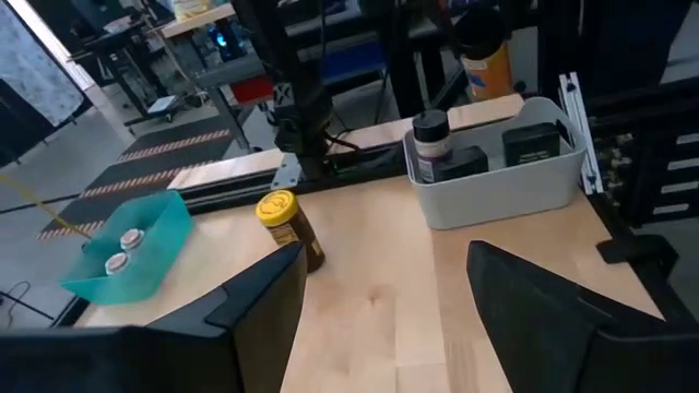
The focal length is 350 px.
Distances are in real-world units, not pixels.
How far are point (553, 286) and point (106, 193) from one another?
11.797 feet

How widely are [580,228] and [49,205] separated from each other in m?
4.07

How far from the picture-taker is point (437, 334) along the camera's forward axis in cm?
34.6

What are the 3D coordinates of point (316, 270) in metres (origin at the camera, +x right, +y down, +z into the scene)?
(-0.047, 0.091, 0.460)

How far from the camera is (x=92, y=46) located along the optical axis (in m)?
3.41

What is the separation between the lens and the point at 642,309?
307mm

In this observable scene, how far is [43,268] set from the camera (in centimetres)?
237.0

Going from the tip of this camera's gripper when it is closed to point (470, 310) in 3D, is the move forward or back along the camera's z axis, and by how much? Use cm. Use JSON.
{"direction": "forward", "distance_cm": 24.5}

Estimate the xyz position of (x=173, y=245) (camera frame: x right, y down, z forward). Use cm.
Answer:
(-29.0, 7.3, 57.0)

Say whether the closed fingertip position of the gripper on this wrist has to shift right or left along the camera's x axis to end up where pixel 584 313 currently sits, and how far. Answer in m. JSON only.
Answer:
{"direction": "right", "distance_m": 0.031}

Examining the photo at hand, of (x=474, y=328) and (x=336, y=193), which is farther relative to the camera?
(x=336, y=193)

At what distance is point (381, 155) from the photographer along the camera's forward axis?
59.0cm

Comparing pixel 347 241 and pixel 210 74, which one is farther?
pixel 210 74

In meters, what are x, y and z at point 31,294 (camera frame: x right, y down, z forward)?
(-1.989, 0.586, 2.170)

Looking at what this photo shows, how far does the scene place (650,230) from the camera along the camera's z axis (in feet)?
1.86

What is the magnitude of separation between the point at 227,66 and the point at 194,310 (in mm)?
2350

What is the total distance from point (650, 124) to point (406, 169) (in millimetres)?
330

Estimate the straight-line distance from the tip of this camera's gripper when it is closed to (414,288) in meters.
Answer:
0.30

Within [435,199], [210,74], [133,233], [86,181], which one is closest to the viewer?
[435,199]

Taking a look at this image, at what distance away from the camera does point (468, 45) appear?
339 mm

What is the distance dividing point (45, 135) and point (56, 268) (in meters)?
3.63

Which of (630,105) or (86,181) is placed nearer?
(630,105)

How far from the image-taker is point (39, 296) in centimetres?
213.2

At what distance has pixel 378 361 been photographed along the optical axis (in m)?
0.34

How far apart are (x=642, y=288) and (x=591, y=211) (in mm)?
105

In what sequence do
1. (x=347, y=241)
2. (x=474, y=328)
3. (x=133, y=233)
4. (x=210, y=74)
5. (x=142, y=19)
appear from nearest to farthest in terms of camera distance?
(x=474, y=328) → (x=347, y=241) → (x=133, y=233) → (x=210, y=74) → (x=142, y=19)

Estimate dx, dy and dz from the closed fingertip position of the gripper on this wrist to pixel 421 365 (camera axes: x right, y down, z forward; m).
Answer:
(0.054, 0.135, 0.219)
